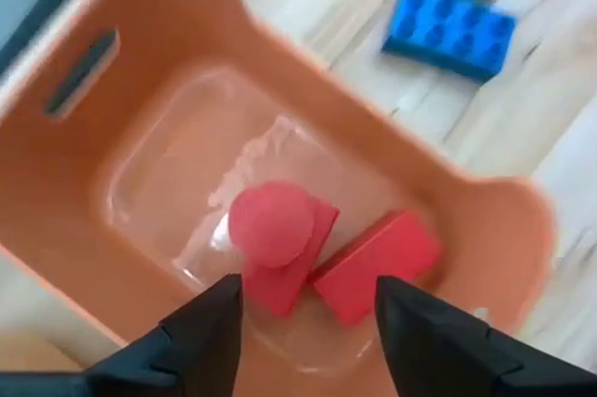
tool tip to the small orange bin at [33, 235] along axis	5.7 centimeters
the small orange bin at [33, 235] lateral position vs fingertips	left by 10.9 centimeters
